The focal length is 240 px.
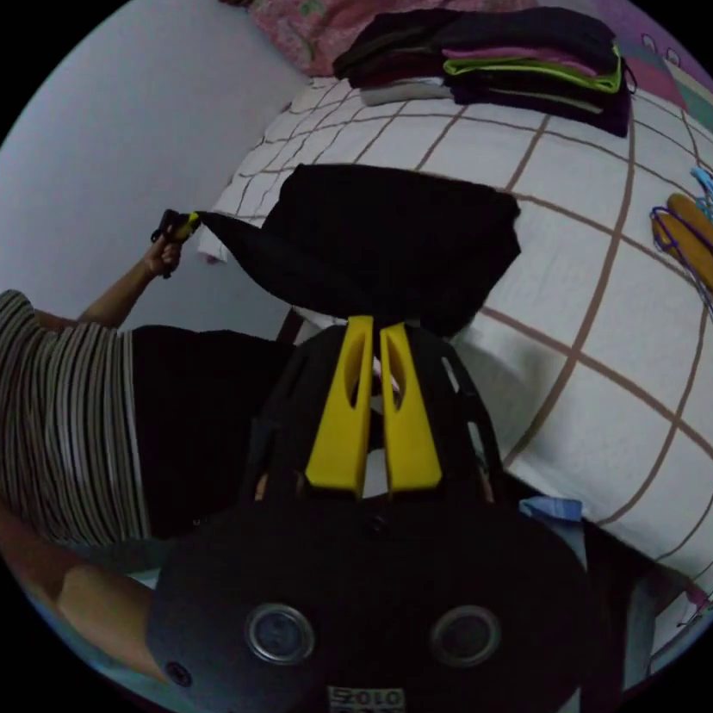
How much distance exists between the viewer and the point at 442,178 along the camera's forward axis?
282mm

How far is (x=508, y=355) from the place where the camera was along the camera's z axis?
22.3cm

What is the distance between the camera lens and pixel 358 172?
37.5cm

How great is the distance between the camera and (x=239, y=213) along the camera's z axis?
0.663 m

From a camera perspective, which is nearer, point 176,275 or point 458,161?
point 458,161

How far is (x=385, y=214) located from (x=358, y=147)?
0.858ft

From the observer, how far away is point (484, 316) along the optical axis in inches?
9.55

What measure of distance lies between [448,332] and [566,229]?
0.656ft

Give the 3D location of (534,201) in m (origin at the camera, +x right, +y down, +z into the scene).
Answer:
(0.221, -0.198, 0.212)

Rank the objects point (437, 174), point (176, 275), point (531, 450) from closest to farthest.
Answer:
1. point (531, 450)
2. point (437, 174)
3. point (176, 275)

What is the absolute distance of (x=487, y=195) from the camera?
0.779 ft

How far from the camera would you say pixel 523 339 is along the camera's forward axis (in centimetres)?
21.4

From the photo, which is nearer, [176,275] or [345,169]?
[345,169]

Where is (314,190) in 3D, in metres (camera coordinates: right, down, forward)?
(-0.096, -0.346, 0.434)

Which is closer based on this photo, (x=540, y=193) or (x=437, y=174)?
(x=540, y=193)

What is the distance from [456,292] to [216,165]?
102.8 cm

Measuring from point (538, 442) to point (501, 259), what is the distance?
20.9 cm

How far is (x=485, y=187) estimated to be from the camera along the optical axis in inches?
9.62

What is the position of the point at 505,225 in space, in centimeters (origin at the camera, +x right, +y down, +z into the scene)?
(17.5, -15.8, 22.5)

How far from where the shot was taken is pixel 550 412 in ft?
0.621

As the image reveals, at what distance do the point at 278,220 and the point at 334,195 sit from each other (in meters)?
0.175

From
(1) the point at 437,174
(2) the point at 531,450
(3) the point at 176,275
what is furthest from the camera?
(3) the point at 176,275

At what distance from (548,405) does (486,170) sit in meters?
0.329
